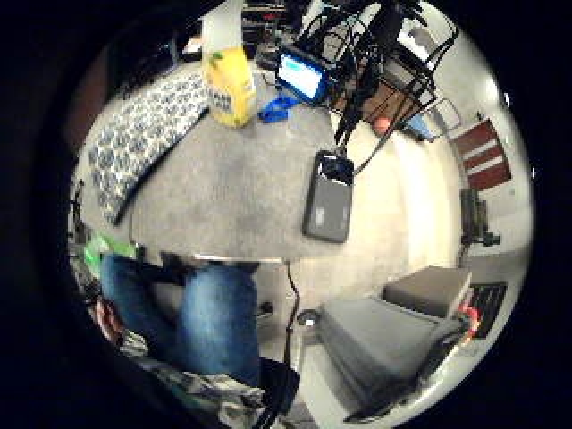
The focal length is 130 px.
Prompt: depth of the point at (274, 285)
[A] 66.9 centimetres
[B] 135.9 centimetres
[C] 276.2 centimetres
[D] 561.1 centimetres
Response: [A] 66.9 centimetres

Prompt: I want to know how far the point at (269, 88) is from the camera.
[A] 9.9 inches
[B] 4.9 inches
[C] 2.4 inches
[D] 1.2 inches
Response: [A] 9.9 inches

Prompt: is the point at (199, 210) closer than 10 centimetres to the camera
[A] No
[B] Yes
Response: [A] No

